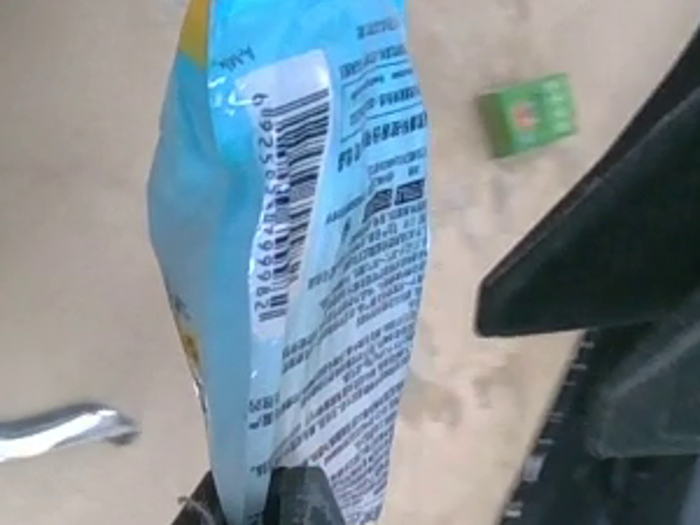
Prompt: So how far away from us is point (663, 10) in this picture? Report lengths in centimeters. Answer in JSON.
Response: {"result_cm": 66.9}

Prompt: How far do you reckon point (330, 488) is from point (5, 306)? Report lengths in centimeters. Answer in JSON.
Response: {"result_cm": 24.9}

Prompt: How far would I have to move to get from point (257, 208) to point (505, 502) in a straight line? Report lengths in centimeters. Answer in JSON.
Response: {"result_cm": 42.2}

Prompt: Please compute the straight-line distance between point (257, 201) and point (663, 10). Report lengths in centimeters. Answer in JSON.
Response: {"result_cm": 61.3}

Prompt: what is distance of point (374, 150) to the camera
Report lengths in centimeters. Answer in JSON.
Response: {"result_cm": 13.8}

